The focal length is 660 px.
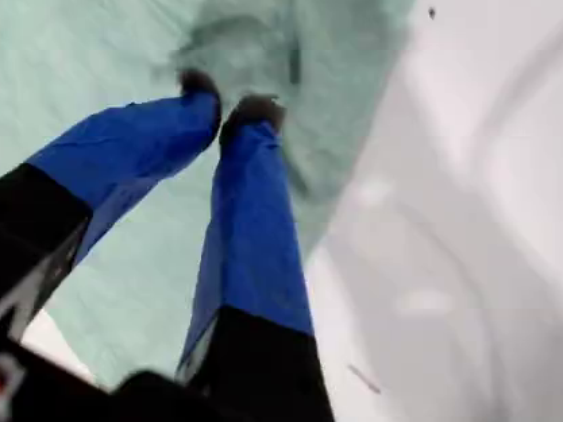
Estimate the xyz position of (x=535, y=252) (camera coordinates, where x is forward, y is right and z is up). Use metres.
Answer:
(0.228, 0.083, -0.013)

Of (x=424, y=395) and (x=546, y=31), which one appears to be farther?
(x=424, y=395)

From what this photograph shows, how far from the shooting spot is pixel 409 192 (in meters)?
0.237

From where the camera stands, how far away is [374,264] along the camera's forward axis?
0.254 meters

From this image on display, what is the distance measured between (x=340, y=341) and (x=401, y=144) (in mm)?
87

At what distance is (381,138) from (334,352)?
0.307ft

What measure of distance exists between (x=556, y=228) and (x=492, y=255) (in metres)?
0.023

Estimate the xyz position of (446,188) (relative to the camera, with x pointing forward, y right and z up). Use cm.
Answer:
(23.1, 5.5, 0.8)

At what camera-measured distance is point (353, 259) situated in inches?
10.10

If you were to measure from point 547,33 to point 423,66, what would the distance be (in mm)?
37

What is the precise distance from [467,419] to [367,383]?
0.126 feet

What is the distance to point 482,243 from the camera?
234 mm

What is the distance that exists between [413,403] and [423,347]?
0.089 feet

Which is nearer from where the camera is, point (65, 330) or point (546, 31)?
point (546, 31)

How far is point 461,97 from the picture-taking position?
216 millimetres

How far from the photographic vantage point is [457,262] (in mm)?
240

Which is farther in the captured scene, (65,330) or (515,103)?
(65,330)

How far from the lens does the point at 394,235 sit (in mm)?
246

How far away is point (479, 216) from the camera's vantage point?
23.0 cm

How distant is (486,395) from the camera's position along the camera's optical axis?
0.843ft

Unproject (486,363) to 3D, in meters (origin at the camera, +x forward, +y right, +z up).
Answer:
(0.252, 0.074, -0.055)
